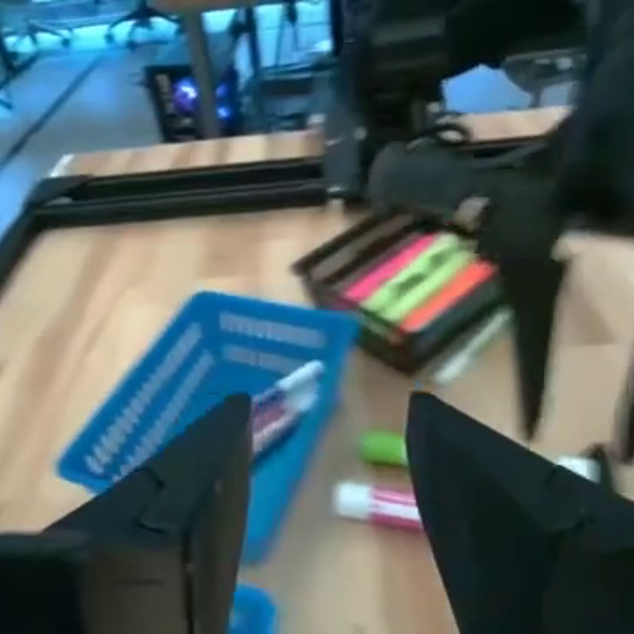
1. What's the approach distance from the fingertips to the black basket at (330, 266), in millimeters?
about 309 millimeters
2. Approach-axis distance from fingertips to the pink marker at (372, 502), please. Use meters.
about 0.148 meters
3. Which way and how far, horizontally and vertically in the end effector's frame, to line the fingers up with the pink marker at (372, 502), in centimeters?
right by 3.7 centimeters; down by 13.2 centimeters
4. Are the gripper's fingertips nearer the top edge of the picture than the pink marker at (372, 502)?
yes
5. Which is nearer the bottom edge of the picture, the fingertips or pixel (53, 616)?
pixel (53, 616)
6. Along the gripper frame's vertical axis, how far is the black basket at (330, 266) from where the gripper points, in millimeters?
down by 49 millimeters
